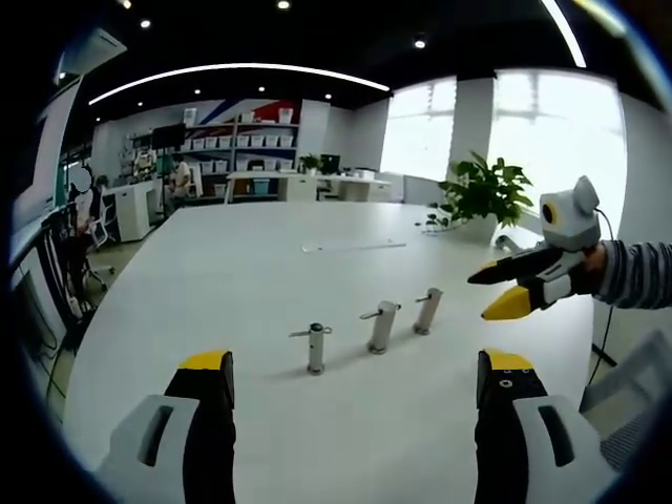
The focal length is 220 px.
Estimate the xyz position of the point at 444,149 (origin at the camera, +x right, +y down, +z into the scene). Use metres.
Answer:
(1.462, -1.667, 2.946)

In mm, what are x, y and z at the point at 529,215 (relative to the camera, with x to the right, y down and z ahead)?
(2050, -473, 1905)

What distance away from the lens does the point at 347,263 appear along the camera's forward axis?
0.469 m

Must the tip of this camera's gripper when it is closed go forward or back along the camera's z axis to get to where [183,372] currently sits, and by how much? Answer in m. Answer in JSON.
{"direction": "back", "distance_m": 0.048}

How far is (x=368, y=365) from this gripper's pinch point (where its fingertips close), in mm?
129

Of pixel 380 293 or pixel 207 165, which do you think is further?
pixel 207 165

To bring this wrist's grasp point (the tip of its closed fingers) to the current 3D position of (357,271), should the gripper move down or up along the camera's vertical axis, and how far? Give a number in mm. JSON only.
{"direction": "up", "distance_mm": 30}

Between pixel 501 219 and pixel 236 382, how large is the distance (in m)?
0.876

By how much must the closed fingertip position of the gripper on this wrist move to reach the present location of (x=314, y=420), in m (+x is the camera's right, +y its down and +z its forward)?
(-0.035, 0.086, 0.041)

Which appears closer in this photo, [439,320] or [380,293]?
[439,320]

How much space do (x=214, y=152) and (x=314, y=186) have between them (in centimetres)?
310.2

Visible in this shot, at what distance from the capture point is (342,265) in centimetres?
45.9

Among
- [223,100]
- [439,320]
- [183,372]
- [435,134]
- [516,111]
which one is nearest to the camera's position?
[183,372]

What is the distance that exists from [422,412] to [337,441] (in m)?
0.088

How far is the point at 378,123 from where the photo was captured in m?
4.369

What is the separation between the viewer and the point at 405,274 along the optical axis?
45.5 centimetres

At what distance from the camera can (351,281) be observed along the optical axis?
0.398 meters

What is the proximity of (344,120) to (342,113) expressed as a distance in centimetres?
19.3

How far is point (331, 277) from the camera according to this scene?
405 millimetres

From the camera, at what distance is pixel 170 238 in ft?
1.518

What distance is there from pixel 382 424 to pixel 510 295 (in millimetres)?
175

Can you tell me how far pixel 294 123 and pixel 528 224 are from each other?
17.289 ft

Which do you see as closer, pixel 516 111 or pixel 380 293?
pixel 380 293

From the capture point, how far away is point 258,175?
297.8 centimetres

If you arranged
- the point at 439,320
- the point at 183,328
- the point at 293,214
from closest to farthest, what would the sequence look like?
the point at 183,328 < the point at 439,320 < the point at 293,214

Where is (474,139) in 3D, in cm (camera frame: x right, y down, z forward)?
(161.8, -154.4, 228.8)

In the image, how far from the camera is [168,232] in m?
0.500
